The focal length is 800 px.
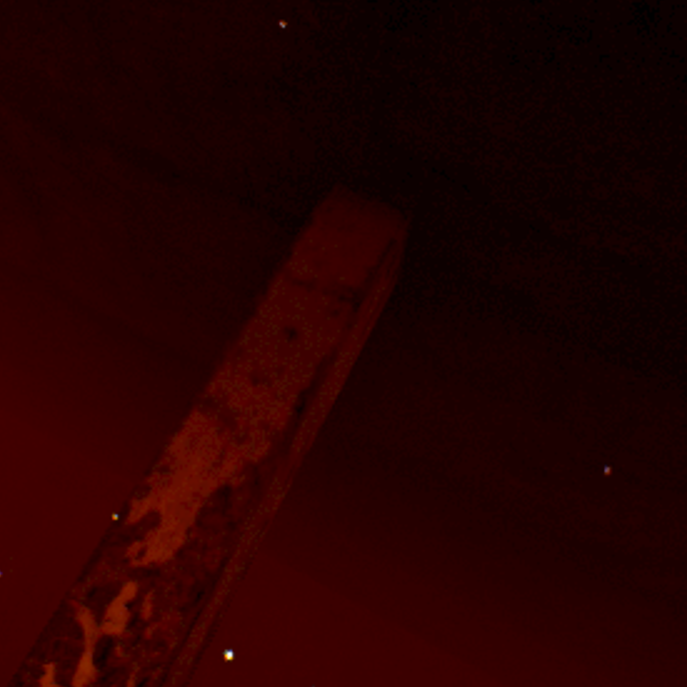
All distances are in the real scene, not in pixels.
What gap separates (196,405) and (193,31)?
1.55 metres

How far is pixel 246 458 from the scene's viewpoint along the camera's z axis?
3.00 meters

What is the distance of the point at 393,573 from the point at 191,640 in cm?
590

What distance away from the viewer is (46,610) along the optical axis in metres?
10.2

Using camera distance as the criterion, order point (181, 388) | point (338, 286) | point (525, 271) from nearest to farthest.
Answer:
point (338, 286)
point (525, 271)
point (181, 388)

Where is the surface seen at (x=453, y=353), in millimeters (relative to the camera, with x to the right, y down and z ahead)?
(603, 20, 4461)

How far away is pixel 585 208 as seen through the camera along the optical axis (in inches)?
105

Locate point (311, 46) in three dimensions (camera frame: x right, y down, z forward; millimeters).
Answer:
(-128, -1180, 2997)

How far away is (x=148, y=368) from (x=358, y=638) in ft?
16.1

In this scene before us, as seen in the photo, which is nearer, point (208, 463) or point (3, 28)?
point (208, 463)

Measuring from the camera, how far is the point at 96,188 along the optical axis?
4.75 metres

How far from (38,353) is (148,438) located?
147 cm

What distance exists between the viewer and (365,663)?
10133 millimetres

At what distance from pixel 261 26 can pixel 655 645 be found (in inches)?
226

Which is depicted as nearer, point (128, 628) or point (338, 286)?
point (128, 628)

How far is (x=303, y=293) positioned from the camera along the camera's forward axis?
3302mm

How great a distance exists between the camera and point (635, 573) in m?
5.71

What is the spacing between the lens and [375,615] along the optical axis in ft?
34.0

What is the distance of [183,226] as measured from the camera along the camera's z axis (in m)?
4.64

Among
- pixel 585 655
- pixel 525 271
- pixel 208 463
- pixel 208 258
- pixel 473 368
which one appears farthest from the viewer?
pixel 585 655

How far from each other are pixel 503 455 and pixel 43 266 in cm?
370

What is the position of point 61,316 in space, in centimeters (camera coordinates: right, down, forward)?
(-239, -28, 688)

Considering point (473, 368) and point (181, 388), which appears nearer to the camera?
point (473, 368)
